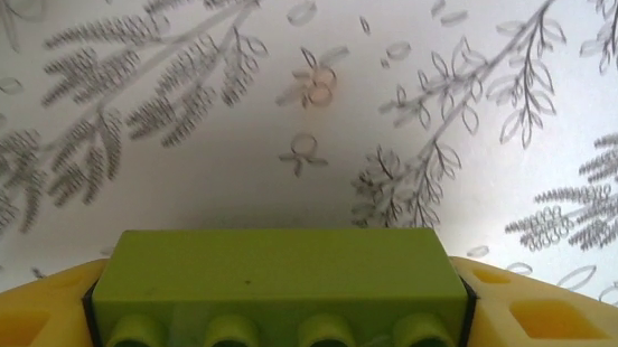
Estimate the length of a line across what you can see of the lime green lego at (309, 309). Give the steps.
Actual size ≈ 6.2 cm
Endpoints: (94, 309), (466, 309)
Size in pixels = 466 - 94 = 372 px
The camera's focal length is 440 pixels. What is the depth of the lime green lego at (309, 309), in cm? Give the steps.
Distance = focal length * actual size / size in pixels = 440 * 6.2 / 372 = 7.3 cm
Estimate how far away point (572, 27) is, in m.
0.098
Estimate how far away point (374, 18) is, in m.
0.098
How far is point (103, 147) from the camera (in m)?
0.106
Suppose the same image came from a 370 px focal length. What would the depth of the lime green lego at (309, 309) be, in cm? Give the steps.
Distance = focal length * actual size / size in pixels = 370 * 6.2 / 372 = 6.2 cm
